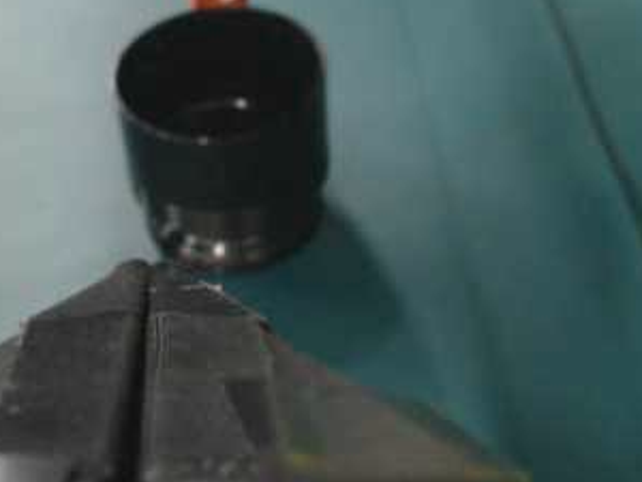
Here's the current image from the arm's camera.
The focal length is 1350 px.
Seen from the camera, the point at (576, 395) lies at a depth of 43.1 cm.
The real-world distance between the point at (576, 395) and the point at (33, 204) is approximately 21.4 cm.
The distance separating the point at (230, 215) and the point at (632, 341) is roughly 13.8 cm.
The estimated depth of the point at (632, 341) from the camera is 44.6 cm.
The distance from the camera to the point at (480, 69) minus the distance to the point at (230, 215) comes out to 10.0 cm.
